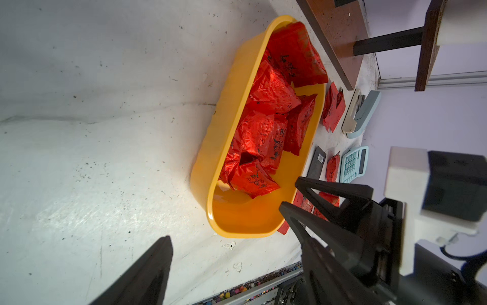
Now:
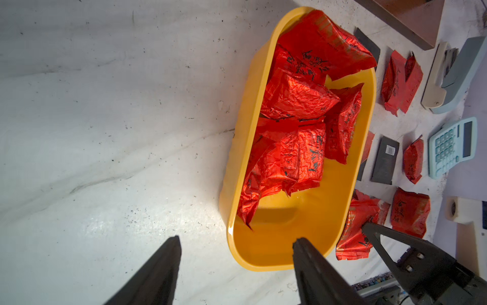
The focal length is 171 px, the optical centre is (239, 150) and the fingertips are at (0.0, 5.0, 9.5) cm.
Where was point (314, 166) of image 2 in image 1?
[275, 155]
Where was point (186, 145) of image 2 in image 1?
[164, 105]
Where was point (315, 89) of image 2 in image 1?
[288, 88]
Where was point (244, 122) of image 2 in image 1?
[230, 100]
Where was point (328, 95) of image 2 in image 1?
[295, 96]
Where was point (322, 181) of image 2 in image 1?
[277, 170]
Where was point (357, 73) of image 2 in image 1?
[314, 85]
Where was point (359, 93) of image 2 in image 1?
[313, 101]
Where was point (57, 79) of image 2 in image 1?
out of view
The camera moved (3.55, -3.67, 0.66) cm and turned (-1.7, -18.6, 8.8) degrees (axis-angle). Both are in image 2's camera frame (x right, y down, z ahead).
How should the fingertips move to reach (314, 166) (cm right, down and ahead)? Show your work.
In image 1: (275, 155)
Lens distortion: small
With the camera's turn undone = (275, 155) rotated by (1.7, 18.6, -8.8) degrees = (339, 139)
Shift in y = 139 - 166 = -27 px
Pixels from centre = 139 - 150 = -11 px
Depth = (focal length * move down - pixels from centre * move ahead) / shift = (171 * (-3.67) - (-11) * 0.66) / (-27) = (-627.57 - (-7.26)) / (-27) = -620.31 / (-27) = 23.0 cm
Right of the camera: about 10.2 cm
Down from the camera: about 2.0 cm
From the fingertips = (right, down, depth) - fingertips = (10.2, 2.0, 23.0) - (0.0, 5.0, 9.5) = (10.2, -3.0, 13.5) cm
If I closed now, would that point be between the fingertips? no
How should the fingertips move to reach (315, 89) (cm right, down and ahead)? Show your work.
In image 1: (288, 88)
Lens distortion: small
With the camera's turn undone = (288, 88) rotated by (1.7, 18.6, -8.8) degrees = (345, 59)
Shift in x = 345 - 315 = 30 px
Pixels from centre = 345 - 239 = 106 px
Depth = (focal length * move right - pixels from centre * move ahead) / shift = (171 * 3.55 - 106 * 0.66) / 30 = (607.05 - 69.96) / 30 = 537.09 / 30 = 17.9 cm
Right of the camera: about 8.0 cm
Down from the camera: about -5.9 cm
From the fingertips = (right, down, depth) - fingertips = (8.0, -5.9, 17.9) - (0.0, 5.0, 9.5) = (8.0, -10.9, 8.4) cm
If I closed now, would that point be between the fingertips? no
